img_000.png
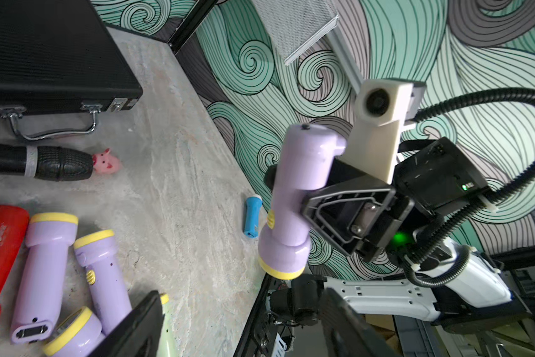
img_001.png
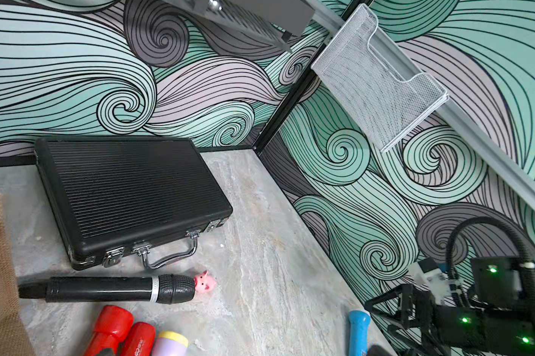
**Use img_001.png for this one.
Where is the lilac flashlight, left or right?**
left

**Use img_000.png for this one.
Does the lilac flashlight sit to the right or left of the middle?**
left

